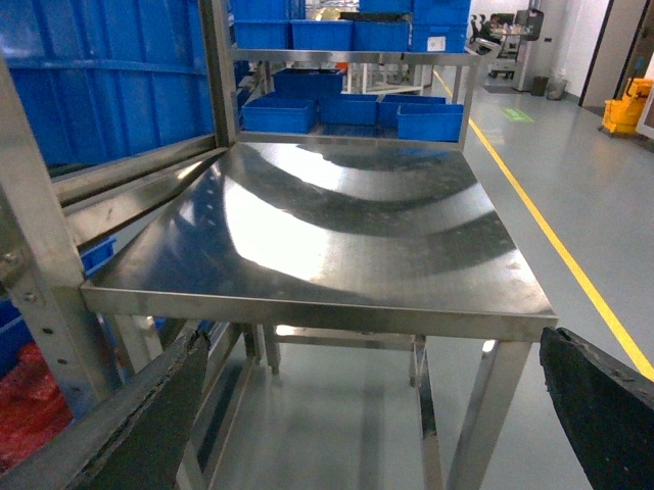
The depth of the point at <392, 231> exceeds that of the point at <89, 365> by 4.5 inches.
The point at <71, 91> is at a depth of 27.1 inches.
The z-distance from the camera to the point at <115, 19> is 27.1 inches.
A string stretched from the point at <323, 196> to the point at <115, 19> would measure 18.0 inches.
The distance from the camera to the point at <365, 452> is 45.7 inches.
